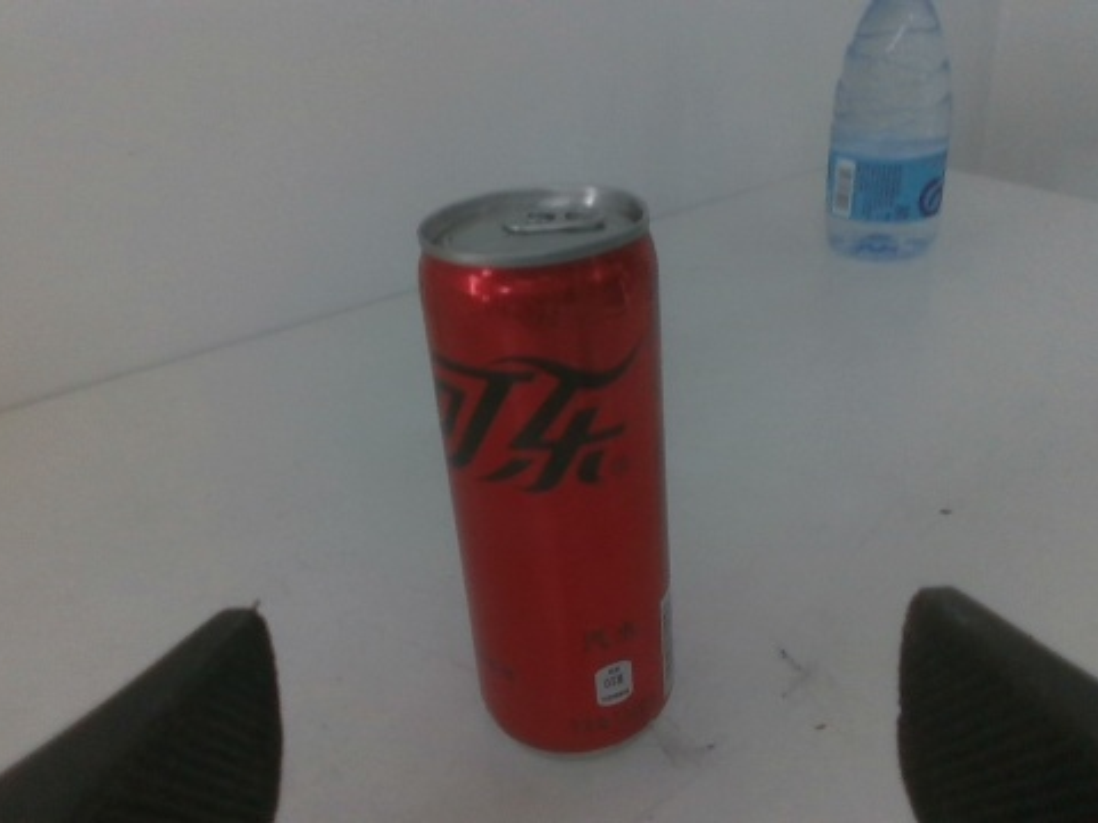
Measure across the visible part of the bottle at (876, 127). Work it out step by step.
Actual size ≈ 6.1 cm
Endpoints: (834, 124), (948, 133)
Apparent size = sqrt((948 - 834)^2 + (133 - 124)^2) = 114 px
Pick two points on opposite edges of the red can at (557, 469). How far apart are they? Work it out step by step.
Actual size ≈ 5.1 cm
Endpoints: (452, 475), (663, 464)
Apparent size = sqrt((663 - 452)^2 + (475 - 464)^2) = 211 px
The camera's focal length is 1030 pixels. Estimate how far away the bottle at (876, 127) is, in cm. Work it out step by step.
Distance = focal length * actual size / apparent size = 1030 * 6.1 / 114 = 55.1 cm
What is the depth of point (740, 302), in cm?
56.7
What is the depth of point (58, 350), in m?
0.51
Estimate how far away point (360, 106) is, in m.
0.55
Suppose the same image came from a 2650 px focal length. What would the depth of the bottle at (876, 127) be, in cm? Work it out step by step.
Distance = focal length * actual size / apparent size = 2650 * 6.1 / 114 = 141.8 cm
